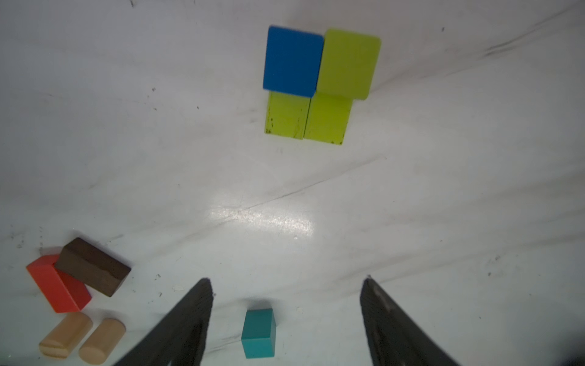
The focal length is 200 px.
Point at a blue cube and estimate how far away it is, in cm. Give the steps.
Pixel: (293, 47)
Opposite edges: (265, 57), (319, 66)
Apparent span = sqrt((319 - 265)**2 + (66 - 57)**2) = 55 px
True span ~ 2.9 cm
Distance = focal length * true span / apparent span = 200 * 2.9 / 55 = 10.5 cm
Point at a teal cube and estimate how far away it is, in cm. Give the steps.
Pixel: (259, 333)
Opposite edges: (242, 334), (275, 332)
Apparent span = sqrt((275 - 242)**2 + (334 - 332)**2) = 33 px
True span ~ 3.5 cm
Distance = focal length * true span / apparent span = 200 * 3.5 / 33 = 21.2 cm
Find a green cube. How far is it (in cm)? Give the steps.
Pixel: (287, 107)
Opposite edges: (267, 111), (306, 118)
Apparent span = sqrt((306 - 267)**2 + (118 - 111)**2) = 40 px
True span ~ 2.9 cm
Distance = focal length * true span / apparent span = 200 * 2.9 / 40 = 14.5 cm
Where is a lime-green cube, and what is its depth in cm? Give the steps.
Pixel: (350, 50)
Opposite edges: (321, 59), (374, 69)
Apparent span = sqrt((374 - 321)**2 + (69 - 59)**2) = 54 px
True span ~ 2.9 cm
Distance = focal length * true span / apparent span = 200 * 2.9 / 54 = 10.7 cm
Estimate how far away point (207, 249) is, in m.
0.208
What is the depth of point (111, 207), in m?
0.195
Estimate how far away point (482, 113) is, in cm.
16.0
